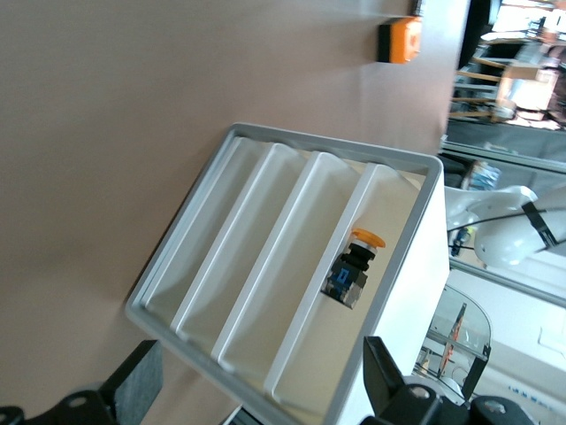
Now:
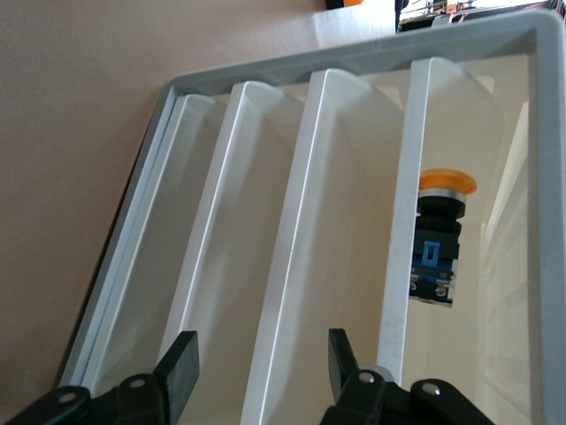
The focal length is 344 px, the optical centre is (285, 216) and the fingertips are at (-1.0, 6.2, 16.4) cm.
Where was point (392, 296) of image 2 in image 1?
[309, 291]
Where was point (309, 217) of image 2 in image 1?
[294, 227]
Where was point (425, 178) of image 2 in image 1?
[356, 233]
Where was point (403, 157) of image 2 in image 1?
[342, 219]
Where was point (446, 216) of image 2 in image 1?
[360, 258]
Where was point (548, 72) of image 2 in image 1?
[425, 196]
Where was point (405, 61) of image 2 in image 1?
[366, 160]
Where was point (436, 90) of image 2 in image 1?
[382, 181]
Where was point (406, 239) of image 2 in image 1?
[326, 264]
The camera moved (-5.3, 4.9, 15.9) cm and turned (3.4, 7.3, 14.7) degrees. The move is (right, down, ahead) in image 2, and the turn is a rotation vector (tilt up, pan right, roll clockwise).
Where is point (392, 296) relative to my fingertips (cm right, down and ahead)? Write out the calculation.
In image 1: (309, 291)
Lens distortion: small
Without the rotation = (309, 291) rotated by (-3.4, -7.3, -14.7) degrees = (287, 309)
Disparity in x = 287 - 392 = -105 px
Pixels from centre = 287 - 285 = 2 px
Depth = (focal length * move right - pixels from centre * move ahead) / disparity = (344 * (-5.3) - 2 * 15.9) / (-105) = (-1823.2 - 31.8) / (-105) = -1855 / (-105) = 17.7 cm
Right of the camera = (x - centre x) * depth / focal length = (392 - 285) * 17.7 / 344 = 5.5 cm
Down from the camera = (y - centre y) * depth / focal length = (296 - 216) * 17.7 / 344 = 4.1 cm
Offset = (right, down, depth) - fingertips = (5.5, 4.1, 17.7) - (-1.0, 6.2, 16.4) = (6.5, -2.1, 1.3) cm
Between the fingers? no
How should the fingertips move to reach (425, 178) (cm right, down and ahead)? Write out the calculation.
In image 1: (356, 233)
Lens distortion: small
Without the rotation = (356, 233) rotated by (-3.4, -7.3, -14.7) degrees = (316, 240)
Disparity in x = 316 - 425 = -109 px
Pixels from centre = 316 - 285 = 31 px
Depth = (focal length * move right - pixels from centre * move ahead) / disparity = (344 * (-5.3) - 31 * 15.9) / (-109) = (-1823.2 - 492.9) / (-109) = -2316.1 / (-109) = 21.2 cm
Right of the camera = (x - centre x) * depth / focal length = (425 - 285) * 21.2 / 344 = 8.6 cm
Down from the camera = (y - centre y) * depth / focal length = (178 - 216) * 21.2 / 344 = -2.3 cm
Offset = (right, down, depth) - fingertips = (8.6, -2.3, 21.2) - (-1.0, 6.2, 16.4) = (9.6, -8.5, 4.8) cm
Between the fingers? no
